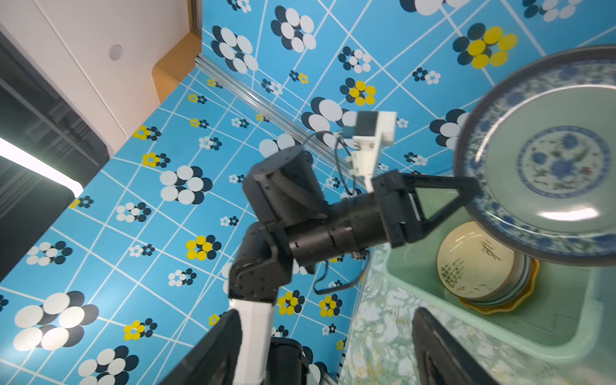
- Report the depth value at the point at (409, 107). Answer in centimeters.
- 68.2 cm.
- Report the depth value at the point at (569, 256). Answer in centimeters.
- 21.5 cm.
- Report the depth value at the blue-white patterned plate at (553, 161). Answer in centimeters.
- 22.5 cm.
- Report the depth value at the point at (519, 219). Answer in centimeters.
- 24.5 cm.
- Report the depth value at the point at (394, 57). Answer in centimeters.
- 59.0 cm.
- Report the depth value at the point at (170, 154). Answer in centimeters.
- 81.1 cm.
